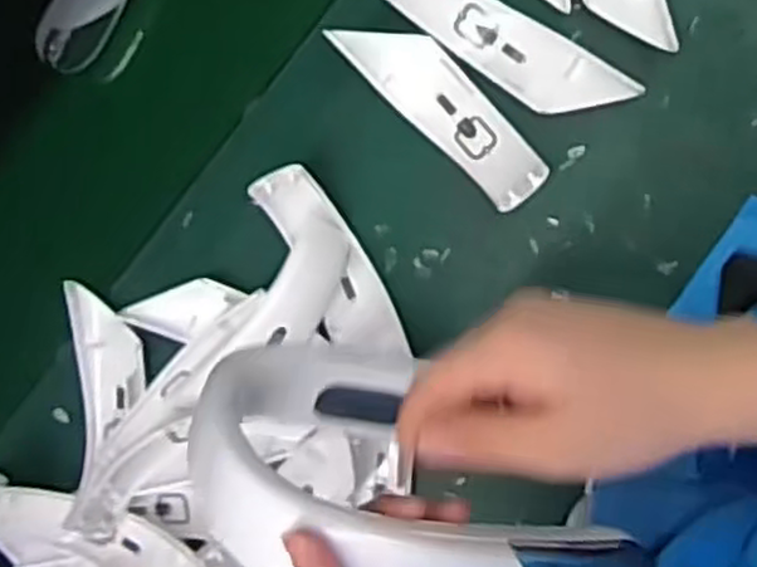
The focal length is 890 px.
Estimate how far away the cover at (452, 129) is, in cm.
60.9
